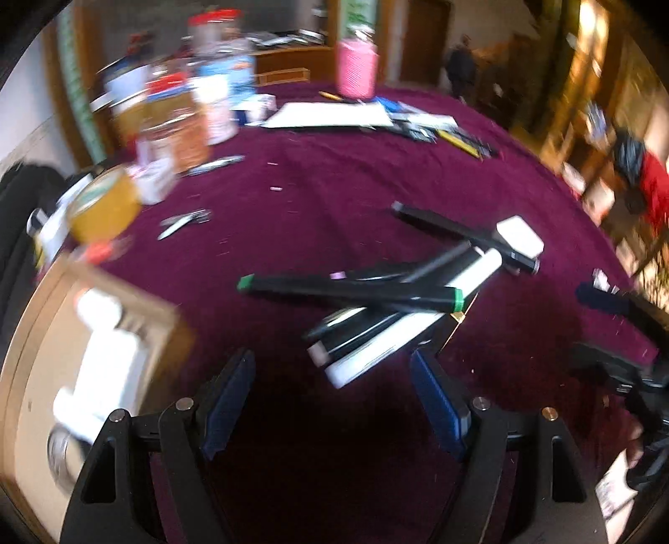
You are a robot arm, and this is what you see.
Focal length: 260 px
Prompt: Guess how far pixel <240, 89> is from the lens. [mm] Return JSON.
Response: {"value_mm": 339}

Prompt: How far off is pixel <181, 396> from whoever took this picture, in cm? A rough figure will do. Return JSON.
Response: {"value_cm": 14}

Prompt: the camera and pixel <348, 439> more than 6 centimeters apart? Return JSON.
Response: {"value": true}

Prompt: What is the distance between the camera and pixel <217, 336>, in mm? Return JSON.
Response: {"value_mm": 163}

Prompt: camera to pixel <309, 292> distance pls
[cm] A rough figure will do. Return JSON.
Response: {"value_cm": 16}

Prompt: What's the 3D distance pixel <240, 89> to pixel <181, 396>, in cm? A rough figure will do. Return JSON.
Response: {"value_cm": 47}

